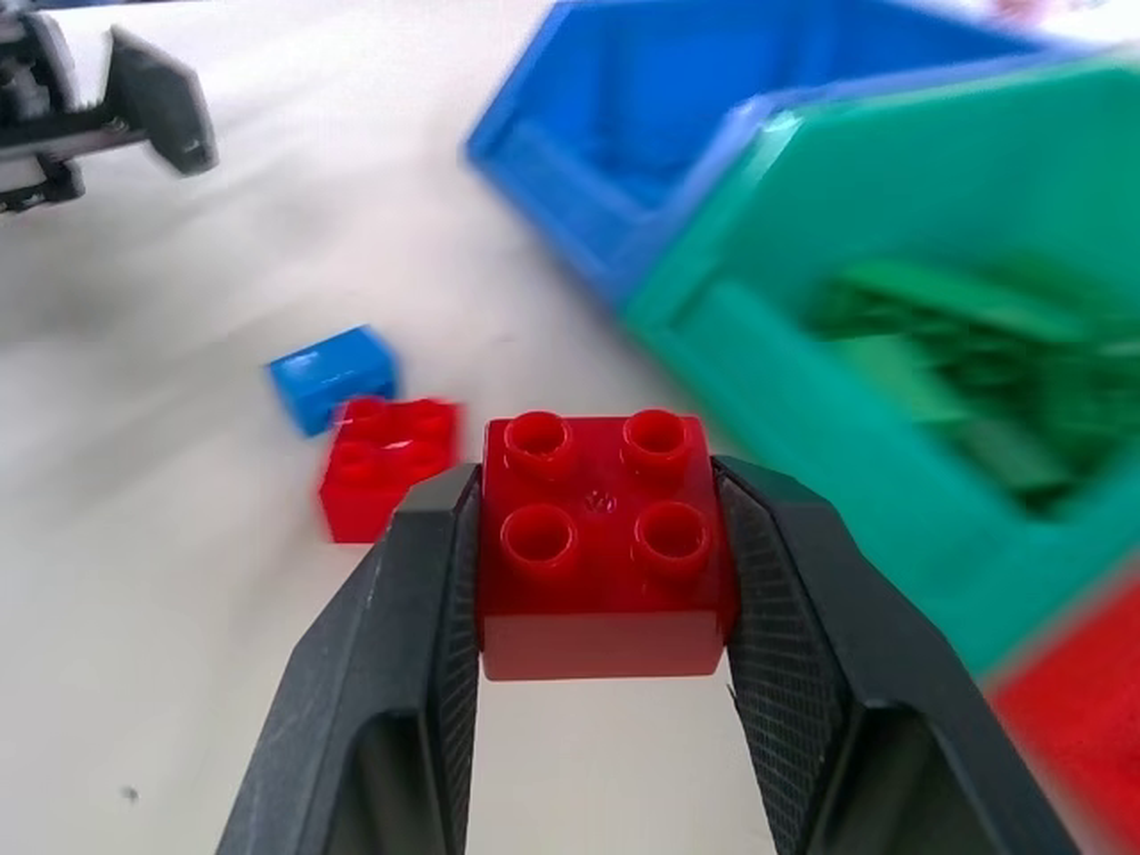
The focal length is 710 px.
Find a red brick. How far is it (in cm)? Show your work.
Location: (604, 542)
Edges: (604, 418), (608, 678)
Apparent size = sqrt((608 - 604)^2 + (678 - 418)^2) = 260 px
True size ≈ 3.5 cm
Depth = focal length * true size / apparent size = 710 * 3.5 / 260 = 9.6 cm
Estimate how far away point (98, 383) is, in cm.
22.5
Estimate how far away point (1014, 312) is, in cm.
20.8
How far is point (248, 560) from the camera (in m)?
0.177
